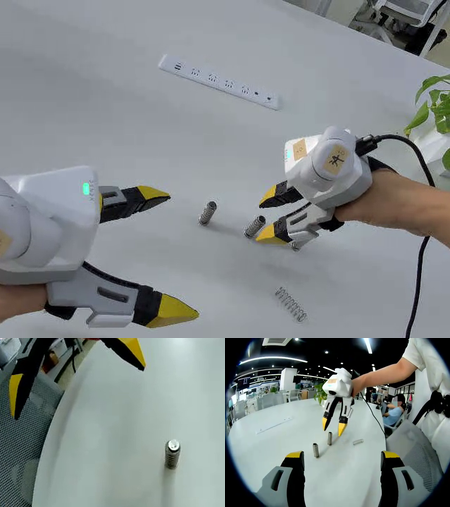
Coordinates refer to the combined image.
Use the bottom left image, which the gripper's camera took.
pixel (134, 364) observed depth	0.155 m
range to pixel (202, 473)	0.161 m
pixel (105, 436) camera depth	0.235 m
3D distance between pixel (105, 436) and pixel (200, 350)	0.297 m
